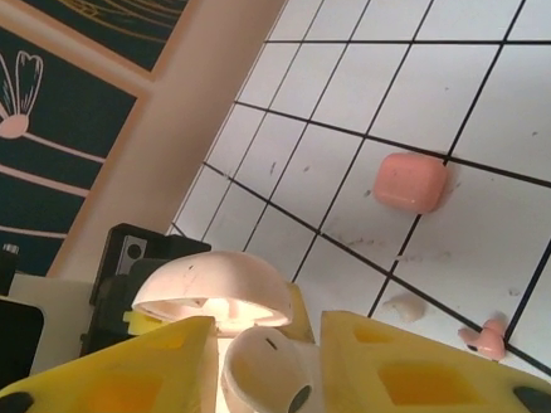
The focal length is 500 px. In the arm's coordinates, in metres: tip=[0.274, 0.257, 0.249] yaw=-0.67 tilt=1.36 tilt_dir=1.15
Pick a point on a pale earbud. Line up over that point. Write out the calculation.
Pale earbud: pixel (263, 367)
Spot straight below the gripper: (285, 345)
Gap right in the picture: about -0.005 m
Gap up in the picture: about -0.003 m
Picture right, in the arm's axes = (cos(yaw), sin(yaw)) = (cos(-0.67), sin(-0.67)) = (0.784, -0.621)
Picture up, in the arm's axes = (-sin(yaw), cos(yaw)) = (0.621, 0.784)
Move = gap right * picture right + gap up * picture up = -0.005 * (0.784, -0.621) + (-0.003) * (0.621, 0.784) = (-0.006, 0.001) m
Target = tip + move = (0.274, 0.257) + (-0.006, 0.001) = (0.268, 0.258) m
Length of the move = sqrt((-0.006)^2 + 0.001^2) = 0.006 m
Lined up before the move (within 0.02 m)? 0.006 < 0.02, so yes
